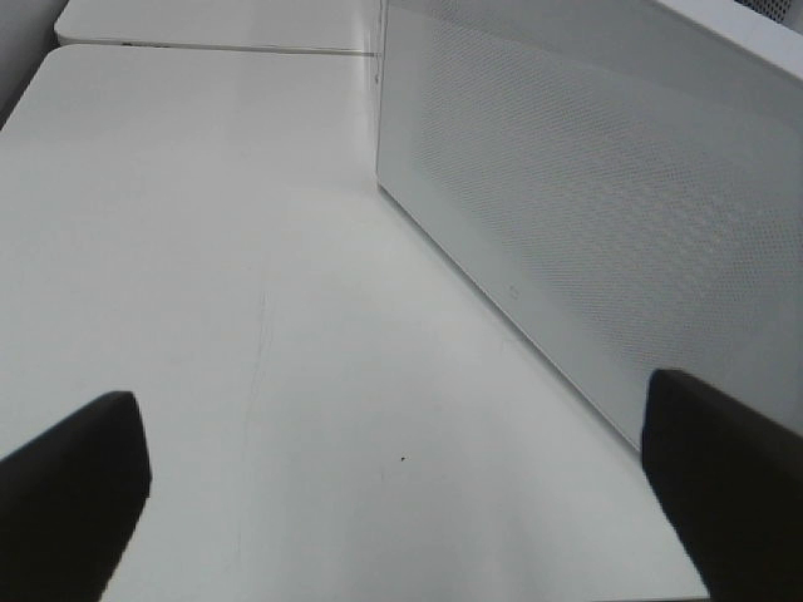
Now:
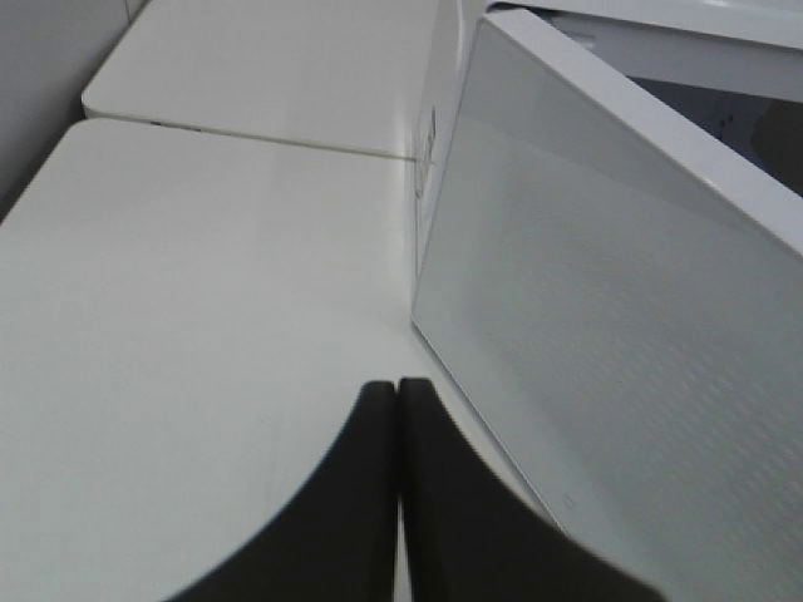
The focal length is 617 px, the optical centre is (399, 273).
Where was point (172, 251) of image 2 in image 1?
[154, 148]
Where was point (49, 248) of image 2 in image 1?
[41, 155]
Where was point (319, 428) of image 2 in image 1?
[300, 275]
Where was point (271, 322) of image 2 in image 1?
[250, 198]
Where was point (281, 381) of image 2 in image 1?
[264, 243]
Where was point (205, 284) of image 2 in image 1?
[187, 172]
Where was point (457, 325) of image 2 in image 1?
[413, 171]
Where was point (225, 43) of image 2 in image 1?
out of view
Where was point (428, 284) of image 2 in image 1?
[385, 139]
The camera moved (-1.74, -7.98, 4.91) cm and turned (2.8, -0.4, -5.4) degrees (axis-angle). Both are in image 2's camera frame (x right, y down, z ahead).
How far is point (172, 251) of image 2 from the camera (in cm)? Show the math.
In image 1: (154, 148)
Lens distortion: small
Corrected for the turn = (154, 148) rotated by (-2.8, 0.4, 5.4) degrees = (173, 157)
Disparity in y = 157 - 251 = -94 px
Pixels from centre = 157 - 273 = -116 px
Depth = (focal length * move down - pixels from centre * move ahead) / disparity = (617 * (-7.98) - (-116) * 4.91) / (-94) = (-4923.66 - (-569.56)) / (-94) = -4354.1 / (-94) = 46.3 cm
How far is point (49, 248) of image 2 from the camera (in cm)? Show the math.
In image 1: (41, 155)
Lens distortion: small
Corrected for the turn = (41, 155) rotated by (-2.8, 0.4, 5.4) degrees = (61, 154)
Disparity in y = 154 - 248 = -94 px
Pixels from centre = 154 - 273 = -119 px
Depth = (focal length * move down - pixels from centre * move ahead) / disparity = (617 * (-7.98) - (-119) * 4.91) / (-94) = (-4923.66 - (-584.29)) / (-94) = -4339.37 / (-94) = 46.2 cm
